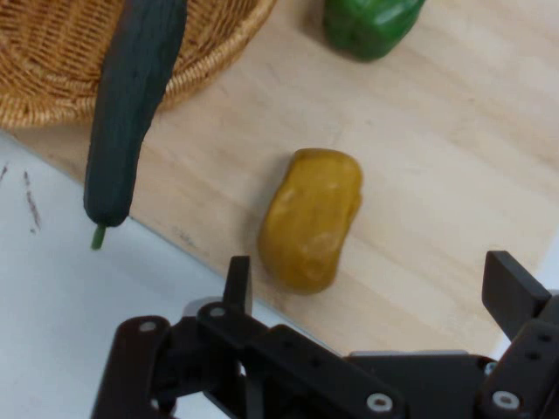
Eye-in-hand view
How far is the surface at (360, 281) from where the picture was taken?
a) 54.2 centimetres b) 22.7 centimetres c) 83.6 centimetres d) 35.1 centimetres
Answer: d
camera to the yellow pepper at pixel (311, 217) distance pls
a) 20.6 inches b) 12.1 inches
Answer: b
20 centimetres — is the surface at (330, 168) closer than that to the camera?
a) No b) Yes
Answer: a
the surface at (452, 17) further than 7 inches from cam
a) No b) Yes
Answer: b
